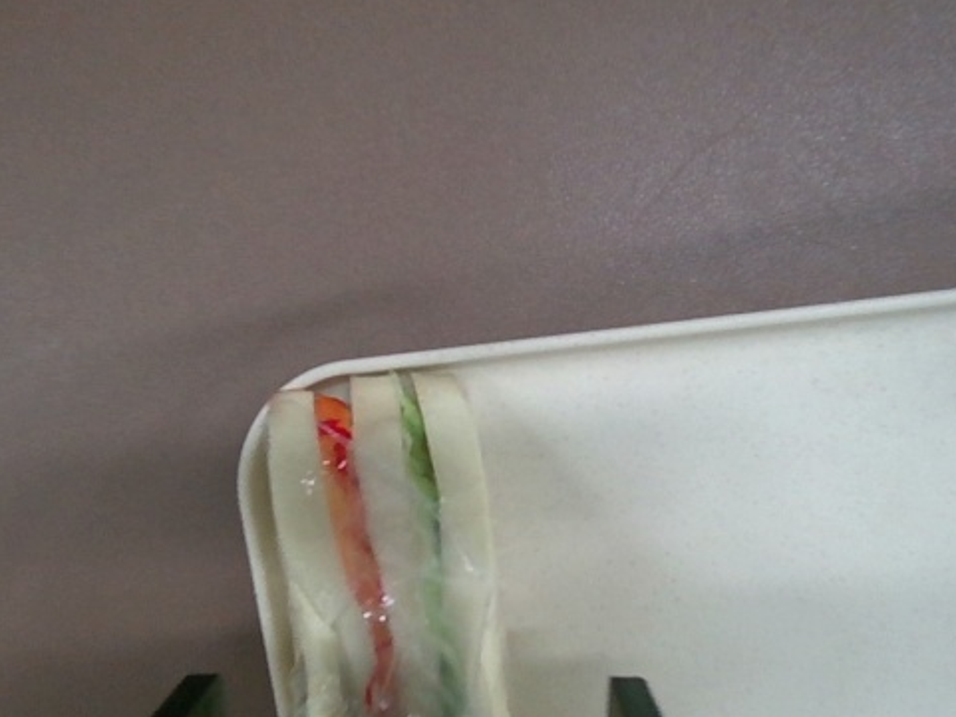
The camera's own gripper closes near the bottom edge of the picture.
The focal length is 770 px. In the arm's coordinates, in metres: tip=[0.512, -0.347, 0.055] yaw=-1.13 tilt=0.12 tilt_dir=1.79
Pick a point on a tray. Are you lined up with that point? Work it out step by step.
Tray: pixel (819, 521)
Spot straight below the gripper: (421, 698)
Error right in the image ≈ 0.095 m
Error up in the image ≈ 0.028 m
Image right, in the arm's axes = (cos(yaw), sin(yaw)) = (cos(-1.13), sin(-1.13)) = (0.427, -0.904)
Image up, in the arm's axes = (-sin(yaw), cos(yaw)) = (0.904, 0.427)
Move = error right * image right + error up * image up = 0.095 * (0.427, -0.904) + 0.028 * (0.904, 0.427) = (0.066, -0.074) m
Goal = tip + move = (0.512, -0.347) + (0.066, -0.074) = (0.578, -0.421) m
Distance to move = sqrt(0.066^2 + (-0.074)^2) = 0.099 m
Lined up (within 0.02 m)? 0.099 >= 0.02, so no
